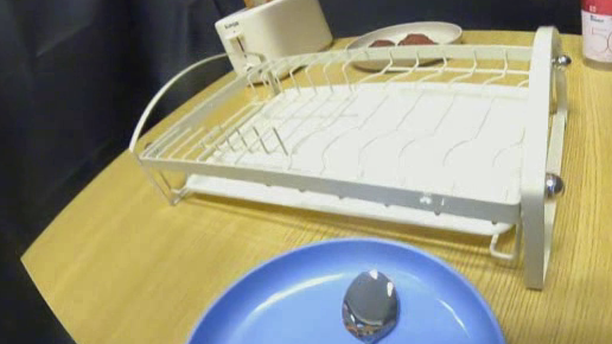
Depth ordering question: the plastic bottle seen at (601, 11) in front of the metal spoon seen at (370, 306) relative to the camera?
Nope.
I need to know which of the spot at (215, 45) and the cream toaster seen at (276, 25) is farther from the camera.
spot at (215, 45)
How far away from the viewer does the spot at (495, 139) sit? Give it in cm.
30.9
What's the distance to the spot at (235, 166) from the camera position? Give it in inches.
10.9
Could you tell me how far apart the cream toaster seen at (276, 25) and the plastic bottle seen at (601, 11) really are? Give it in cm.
46.7
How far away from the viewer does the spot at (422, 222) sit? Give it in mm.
242
